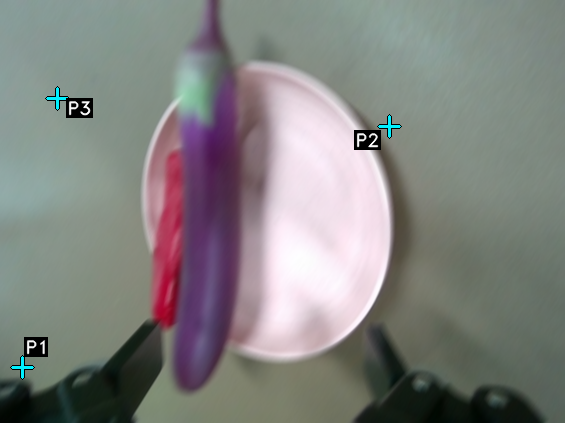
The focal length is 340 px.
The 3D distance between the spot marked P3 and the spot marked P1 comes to 0.419 meters.
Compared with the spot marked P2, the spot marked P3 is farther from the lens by 0.158 meters.
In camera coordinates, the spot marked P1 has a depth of 0.513 meters.
